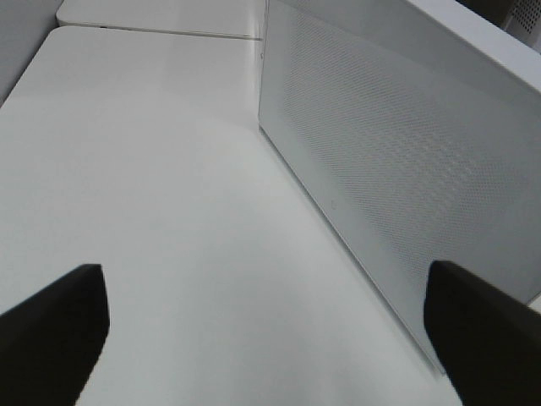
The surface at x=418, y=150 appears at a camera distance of 28.1 centimetres.
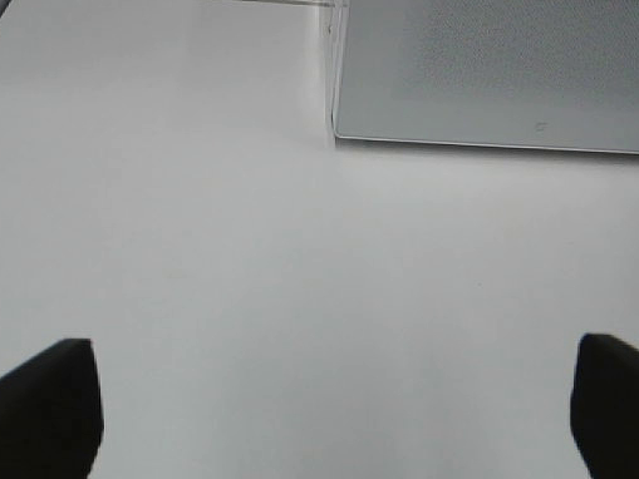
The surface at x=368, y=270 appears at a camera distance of 42.0 centimetres.
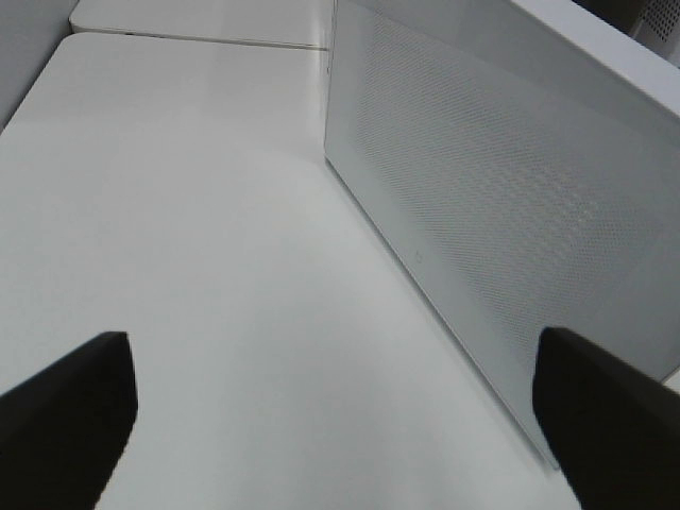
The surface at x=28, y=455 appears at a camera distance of 8.1 centimetres.
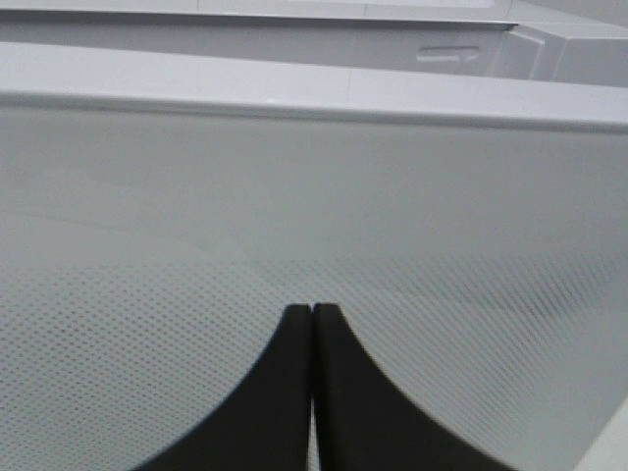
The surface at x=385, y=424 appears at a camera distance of 7.0 centimetres.
